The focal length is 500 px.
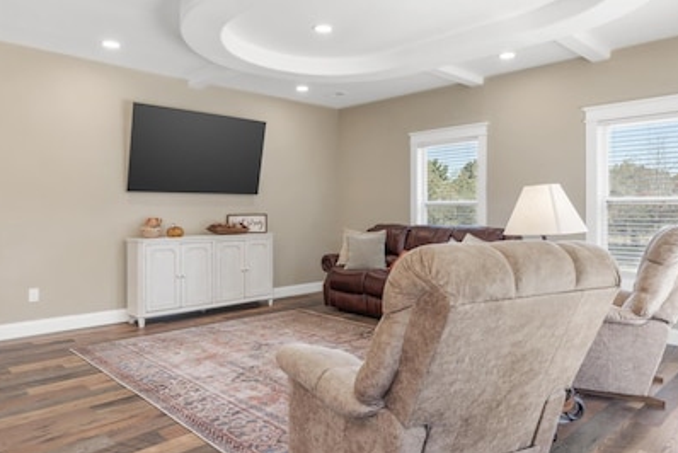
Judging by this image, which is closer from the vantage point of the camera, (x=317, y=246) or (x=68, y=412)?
(x=68, y=412)

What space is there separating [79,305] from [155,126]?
195 cm

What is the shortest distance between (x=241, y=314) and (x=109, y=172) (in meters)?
2.01

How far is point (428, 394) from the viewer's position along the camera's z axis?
4.89ft

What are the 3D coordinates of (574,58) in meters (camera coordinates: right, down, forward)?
(2.29, -1.63, 4.79)

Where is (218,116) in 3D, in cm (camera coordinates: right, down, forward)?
(-139, -128, 582)

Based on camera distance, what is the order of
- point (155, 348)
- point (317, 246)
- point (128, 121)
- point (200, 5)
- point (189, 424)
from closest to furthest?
1. point (189, 424)
2. point (200, 5)
3. point (155, 348)
4. point (128, 121)
5. point (317, 246)

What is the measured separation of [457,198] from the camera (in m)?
5.91

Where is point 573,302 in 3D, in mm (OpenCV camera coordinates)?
(752, 242, 1602)

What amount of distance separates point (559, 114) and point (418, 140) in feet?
5.76

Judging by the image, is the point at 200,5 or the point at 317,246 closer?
the point at 200,5

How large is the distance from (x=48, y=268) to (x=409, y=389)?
4.41m

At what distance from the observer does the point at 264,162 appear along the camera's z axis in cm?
645

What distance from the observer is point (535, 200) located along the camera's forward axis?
287 cm

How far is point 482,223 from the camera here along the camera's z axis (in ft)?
18.2

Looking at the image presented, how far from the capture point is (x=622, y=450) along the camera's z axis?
2446 mm

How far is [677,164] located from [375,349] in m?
4.05

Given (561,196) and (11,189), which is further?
(11,189)

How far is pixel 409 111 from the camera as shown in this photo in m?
6.33

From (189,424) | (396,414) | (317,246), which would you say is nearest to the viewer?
(396,414)

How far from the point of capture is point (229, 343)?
433 cm

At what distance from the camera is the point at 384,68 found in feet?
16.0

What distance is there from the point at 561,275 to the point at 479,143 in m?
4.26
